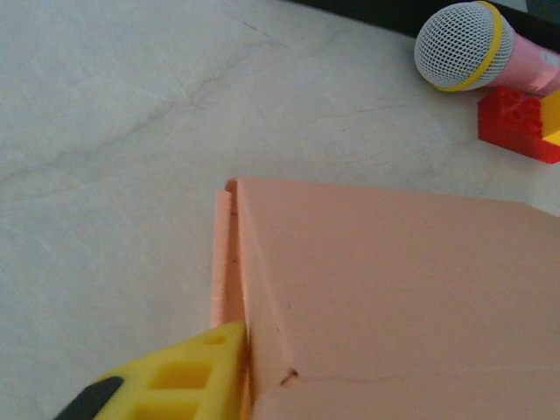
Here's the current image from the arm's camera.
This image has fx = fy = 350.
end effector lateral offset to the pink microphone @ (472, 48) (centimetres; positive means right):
11.5
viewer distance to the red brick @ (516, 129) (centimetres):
21.9
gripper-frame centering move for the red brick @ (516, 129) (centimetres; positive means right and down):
15.6, -2.3
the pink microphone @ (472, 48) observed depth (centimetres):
19.8
